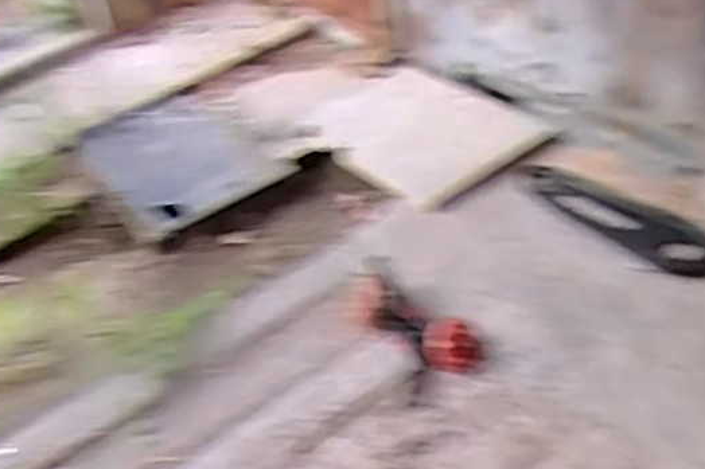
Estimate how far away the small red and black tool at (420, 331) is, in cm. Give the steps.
Opposite edges: (353, 292), (482, 360)
Actual span across the line of sight ~ 31.0 cm
Apparent span = sqrt((482 - 353)**2 + (360 - 292)**2) = 146 px
Focal length ~ 820 px
Distance from the camera = focal length * actual span / apparent span = 820 * 31.0 / 146 = 174.1 cm
